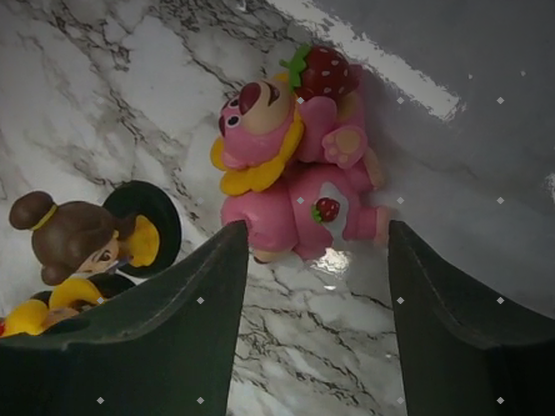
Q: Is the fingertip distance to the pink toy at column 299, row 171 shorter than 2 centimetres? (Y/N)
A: N.
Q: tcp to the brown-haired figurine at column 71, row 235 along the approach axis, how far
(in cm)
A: 1.8 centimetres.
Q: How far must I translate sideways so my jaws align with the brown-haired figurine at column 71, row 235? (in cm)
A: Left by 9.3 centimetres.
